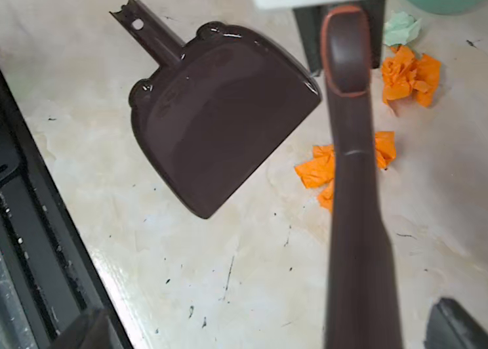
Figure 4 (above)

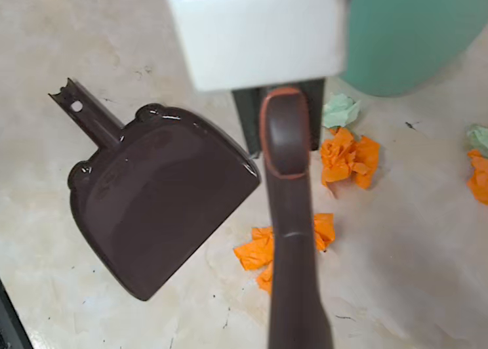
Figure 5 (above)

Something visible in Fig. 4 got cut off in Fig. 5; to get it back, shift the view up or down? down
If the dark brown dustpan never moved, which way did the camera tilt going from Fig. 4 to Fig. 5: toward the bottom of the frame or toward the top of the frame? toward the top of the frame
